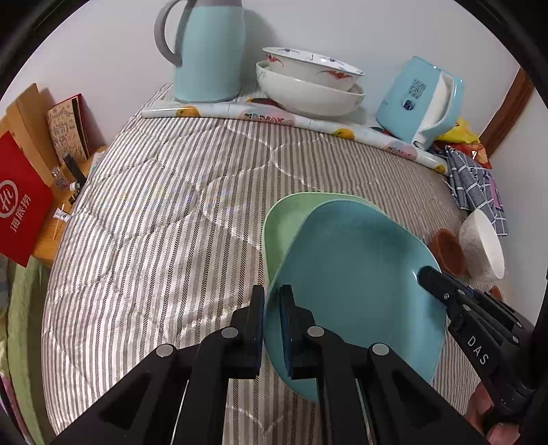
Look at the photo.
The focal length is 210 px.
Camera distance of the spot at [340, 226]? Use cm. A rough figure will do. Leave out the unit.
15
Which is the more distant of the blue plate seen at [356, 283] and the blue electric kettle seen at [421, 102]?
blue electric kettle
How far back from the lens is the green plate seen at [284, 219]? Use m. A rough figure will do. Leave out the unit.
0.18
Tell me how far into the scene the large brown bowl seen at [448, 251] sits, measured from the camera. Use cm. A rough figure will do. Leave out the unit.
22
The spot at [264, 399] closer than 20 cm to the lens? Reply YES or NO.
YES
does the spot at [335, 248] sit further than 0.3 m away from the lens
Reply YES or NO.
NO
